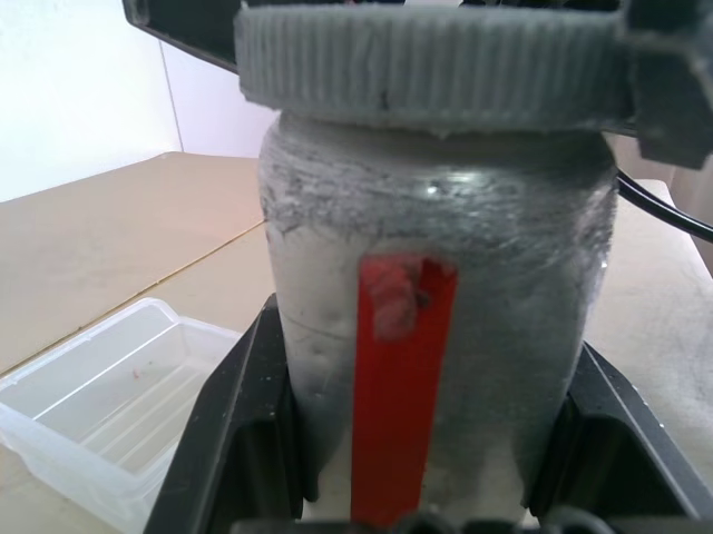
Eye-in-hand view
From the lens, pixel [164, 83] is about 819mm away.
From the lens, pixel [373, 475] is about 60mm away.
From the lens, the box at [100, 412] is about 218mm away.
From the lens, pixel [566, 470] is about 63mm away.
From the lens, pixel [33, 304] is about 328mm away.
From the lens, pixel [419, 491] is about 62mm away.
